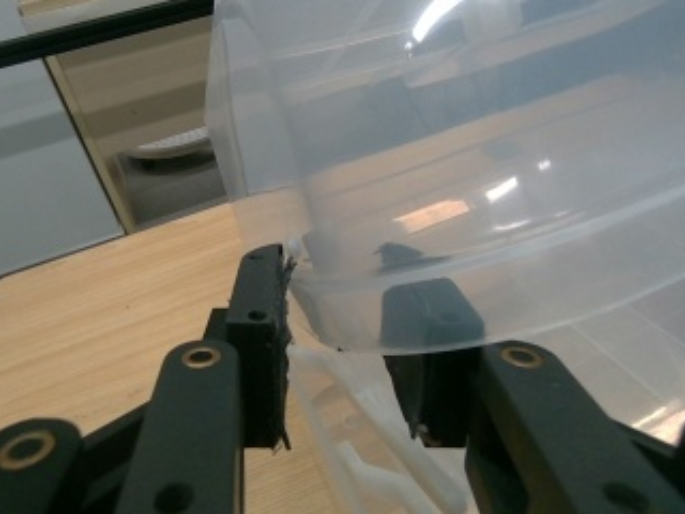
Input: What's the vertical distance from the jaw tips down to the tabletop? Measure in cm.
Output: The tips are 18.0 cm up.
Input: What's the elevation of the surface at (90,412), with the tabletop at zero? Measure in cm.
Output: It's 0.0 cm up.
